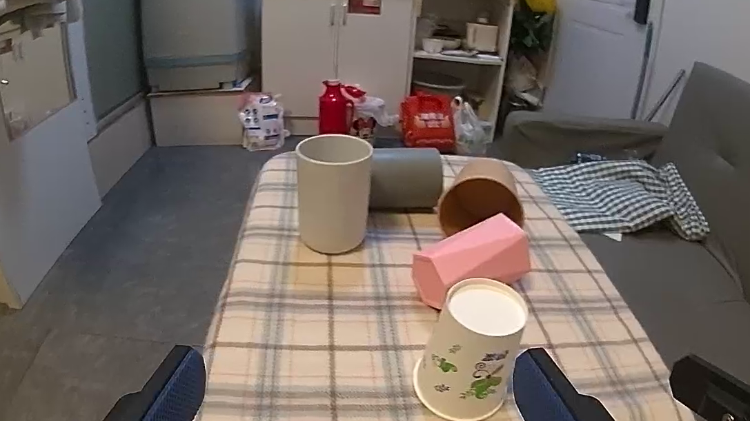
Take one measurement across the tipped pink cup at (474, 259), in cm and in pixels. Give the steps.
Actual span ≈ 11.1 cm
Edge pixels: (413, 282), (528, 240)
Apparent span = √((528 − 413)² + (282 − 240)²) = 122 px
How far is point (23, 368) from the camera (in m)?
0.793
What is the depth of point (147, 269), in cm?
117.0
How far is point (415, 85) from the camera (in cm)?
201.0
